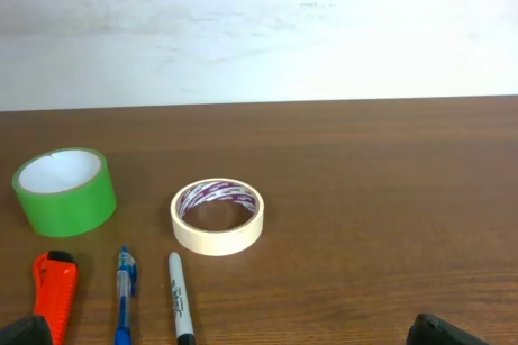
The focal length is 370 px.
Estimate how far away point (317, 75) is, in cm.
58.9
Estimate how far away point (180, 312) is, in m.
0.276
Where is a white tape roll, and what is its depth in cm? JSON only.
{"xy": [211, 243], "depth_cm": 32.5}
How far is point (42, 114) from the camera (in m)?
0.588
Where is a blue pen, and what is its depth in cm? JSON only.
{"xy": [126, 263], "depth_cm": 31.6}
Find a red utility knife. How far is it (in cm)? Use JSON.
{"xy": [54, 268], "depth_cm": 30.4}
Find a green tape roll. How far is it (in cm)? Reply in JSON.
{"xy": [83, 207], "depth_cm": 34.1}
